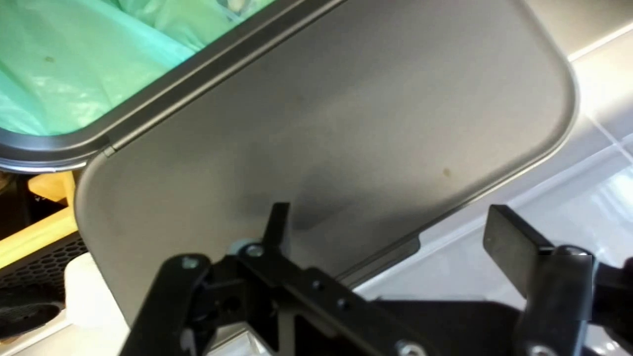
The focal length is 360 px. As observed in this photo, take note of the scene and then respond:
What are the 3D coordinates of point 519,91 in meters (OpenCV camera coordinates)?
(0.088, -0.039, 0.160)

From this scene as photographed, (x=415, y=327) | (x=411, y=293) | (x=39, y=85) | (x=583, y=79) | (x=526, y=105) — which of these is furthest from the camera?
(x=583, y=79)

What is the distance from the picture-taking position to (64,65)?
0.625 feet

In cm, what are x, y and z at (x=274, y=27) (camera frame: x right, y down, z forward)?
(-2.2, -7.6, 18.1)

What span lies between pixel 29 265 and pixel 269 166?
0.241m

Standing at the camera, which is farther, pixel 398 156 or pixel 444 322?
pixel 398 156

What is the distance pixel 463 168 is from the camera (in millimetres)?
161

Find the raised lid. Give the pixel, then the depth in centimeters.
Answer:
(345, 123), 17.0 centimeters

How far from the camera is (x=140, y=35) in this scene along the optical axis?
196 mm

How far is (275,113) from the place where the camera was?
0.581ft

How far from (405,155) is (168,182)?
0.117 meters

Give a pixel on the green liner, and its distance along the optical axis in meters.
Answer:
(83, 68), 0.192 meters

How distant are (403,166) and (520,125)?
53mm

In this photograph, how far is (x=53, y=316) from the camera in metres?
0.326

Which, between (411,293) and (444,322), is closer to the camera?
(444,322)

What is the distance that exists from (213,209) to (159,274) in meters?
0.075

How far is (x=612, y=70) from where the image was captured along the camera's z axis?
37.7 centimetres

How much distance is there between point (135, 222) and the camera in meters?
0.183

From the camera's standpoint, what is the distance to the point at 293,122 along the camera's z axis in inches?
6.88
